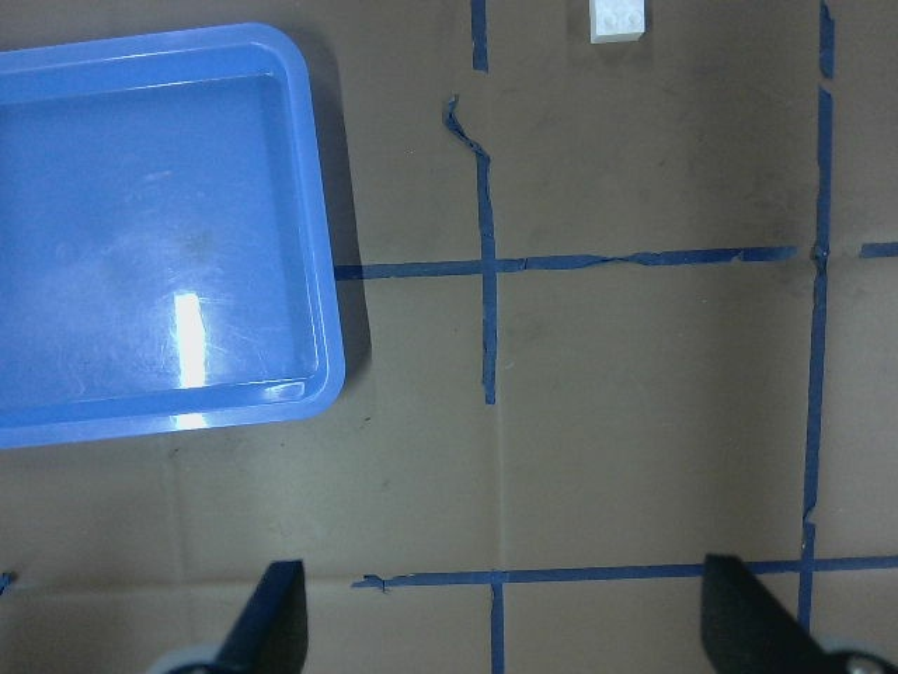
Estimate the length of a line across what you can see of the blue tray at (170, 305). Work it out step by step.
Actual size ≈ 26.2 cm
Opposite edges: (136, 37), (174, 429)
Apparent size = √((174 - 136)² + (429 - 37)²) = 394 px
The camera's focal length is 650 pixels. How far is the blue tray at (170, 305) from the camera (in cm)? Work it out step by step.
Distance = focal length · actual size / apparent size = 650 · 26.2 / 394 = 43.2 cm
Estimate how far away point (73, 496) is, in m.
0.502
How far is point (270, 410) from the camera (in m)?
0.460
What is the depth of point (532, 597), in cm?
50.7
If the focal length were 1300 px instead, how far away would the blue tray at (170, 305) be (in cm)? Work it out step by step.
Distance = focal length · actual size / apparent size = 1300 · 26.2 / 394 = 86.4 cm
